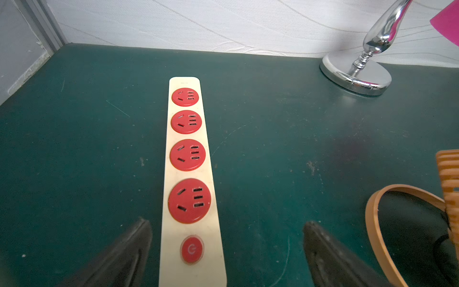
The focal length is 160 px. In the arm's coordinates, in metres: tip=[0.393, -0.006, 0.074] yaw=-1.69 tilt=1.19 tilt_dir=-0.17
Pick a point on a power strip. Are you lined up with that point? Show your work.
Power strip: at (192, 261)
Spot straight below the gripper: (222, 241)
Offset right in the image ≈ -0.021 m
Offset up in the image ≈ -0.012 m
Image right, in the arm's axes = (cos(yaw), sin(yaw)) = (cos(-1.69), sin(-1.69)) = (-0.119, -0.993)
Image up, in the arm's axes = (-sin(yaw), cos(yaw)) = (0.993, -0.119)
Move = offset right * image right + offset up * image up = -0.021 * (-0.119, -0.993) + (-0.012) * (0.993, -0.119) = (-0.009, 0.022) m
Target = tip + move = (0.393, -0.006) + (-0.009, 0.022) = (0.384, 0.016) m
Distance to move = sqrt((-0.009)^2 + 0.022^2) = 0.024 m
Lined up (within 0.02 m)? 0.024 >= 0.02, so no
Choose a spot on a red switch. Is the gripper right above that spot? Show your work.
Red switch: at (192, 247)
Spot straight below the gripper: (222, 241)
Offset right in the image ≈ -0.022 m
Offset up in the image ≈ -0.004 m
Image right, in the arm's axes = (cos(yaw), sin(yaw)) = (cos(-1.69), sin(-1.69)) = (-0.119, -0.993)
Image up, in the arm's axes = (-sin(yaw), cos(yaw)) = (0.993, -0.119)
Move = offset right * image right + offset up * image up = -0.022 * (-0.119, -0.993) + (-0.004) * (0.993, -0.119) = (-0.001, 0.022) m
Target = tip + move = (0.393, -0.006) + (-0.001, 0.022) = (0.392, 0.016) m
Distance to move = sqrt((-0.001)^2 + 0.022^2) = 0.022 m
Lined up (within 0.02 m)? 0.022 >= 0.02, so no
